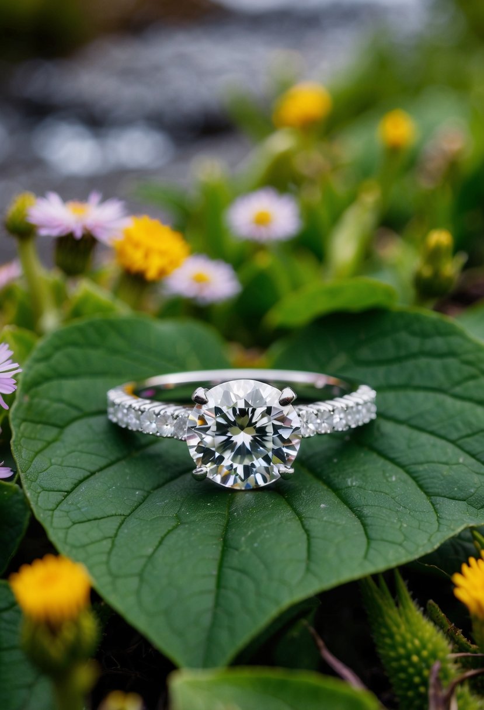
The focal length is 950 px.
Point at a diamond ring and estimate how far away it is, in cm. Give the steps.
Position in the image: (241, 418)
Opposite edges: (109, 418), (373, 418)
Span in pixels = 373 - 109 = 264 px
True span ≈ 2.2 cm
Distance = focal length * true span / span in pixels = 950 * 2.2 / 264 = 7.9 cm
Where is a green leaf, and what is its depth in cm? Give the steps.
Position in the image: (331, 300)
Opposite edges: (268, 313), (393, 289)
Span in pixels = sqrt((393 - 268)^2 + (313 - 289)^2) = 127 px
True span ≈ 1.2 cm
Distance = focal length * true span / span in pixels = 950 * 1.2 / 127 = 9.0 cm
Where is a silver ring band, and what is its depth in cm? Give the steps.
Position in the image: (175, 415)
Opposite edges: (109, 403), (373, 400)
Span in pixels = sqrt((373 - 109)^2 + (403 - 400)^2) = 264 px
True span ≈ 2.2 cm
Distance = focal length * true span / span in pixels = 950 * 2.2 / 264 = 7.9 cm
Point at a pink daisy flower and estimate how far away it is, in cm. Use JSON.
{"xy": [79, 217], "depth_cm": 8.6}
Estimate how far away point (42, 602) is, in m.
0.055
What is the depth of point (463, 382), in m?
0.081
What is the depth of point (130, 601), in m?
0.064
